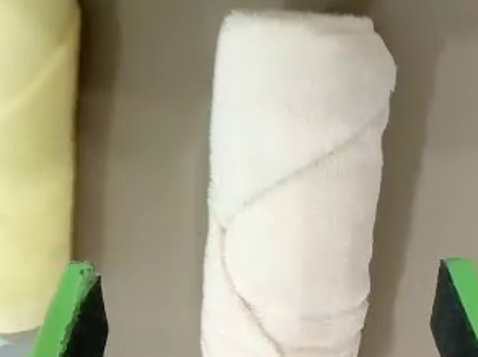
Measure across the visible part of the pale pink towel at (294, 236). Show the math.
Real size ≈ 6.9 cm
Edges: (209, 230), (370, 242)
Size in the image = √((370 - 209)² + (242 - 230)²) = 161 px
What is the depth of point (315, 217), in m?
0.229
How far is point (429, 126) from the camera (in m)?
0.272
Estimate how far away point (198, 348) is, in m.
0.346
